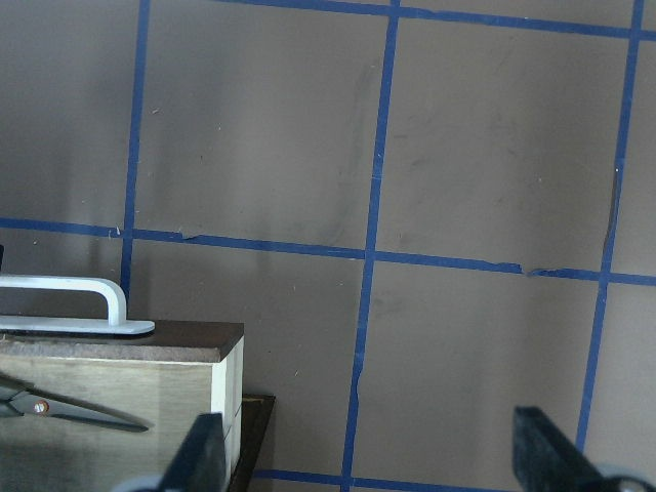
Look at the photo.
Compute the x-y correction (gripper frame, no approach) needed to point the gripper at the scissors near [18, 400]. Move 25.2 cm left and 8.0 cm down.
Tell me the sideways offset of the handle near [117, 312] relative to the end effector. Maybe 17.6 cm left.
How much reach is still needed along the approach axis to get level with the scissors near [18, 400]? Something like 19.2 cm.
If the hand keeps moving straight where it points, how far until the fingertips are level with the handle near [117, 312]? 20.1 cm more.
